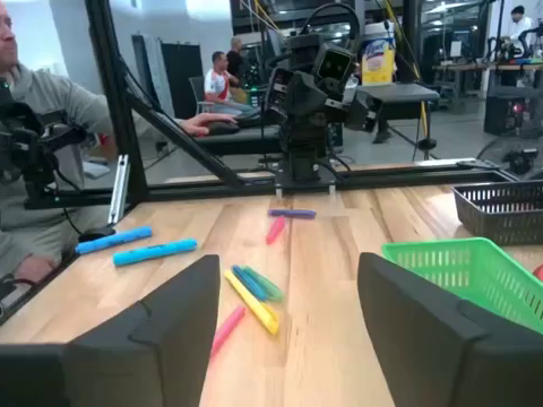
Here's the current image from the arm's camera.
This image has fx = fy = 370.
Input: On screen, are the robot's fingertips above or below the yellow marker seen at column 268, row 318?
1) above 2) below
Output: 1)
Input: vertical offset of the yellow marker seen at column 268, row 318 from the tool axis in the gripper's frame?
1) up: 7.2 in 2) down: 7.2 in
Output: 2)
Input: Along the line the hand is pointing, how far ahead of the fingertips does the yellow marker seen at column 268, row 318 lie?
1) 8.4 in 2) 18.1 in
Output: 1)
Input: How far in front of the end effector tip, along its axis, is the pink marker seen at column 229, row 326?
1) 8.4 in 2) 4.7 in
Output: 1)
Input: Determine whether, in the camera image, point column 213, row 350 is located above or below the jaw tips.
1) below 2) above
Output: 1)
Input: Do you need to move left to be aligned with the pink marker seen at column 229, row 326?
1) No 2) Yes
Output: 2)
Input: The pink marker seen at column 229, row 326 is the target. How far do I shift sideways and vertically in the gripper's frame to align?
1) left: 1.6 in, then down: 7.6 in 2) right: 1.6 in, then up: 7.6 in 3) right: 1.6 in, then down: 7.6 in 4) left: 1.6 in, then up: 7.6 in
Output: 1)
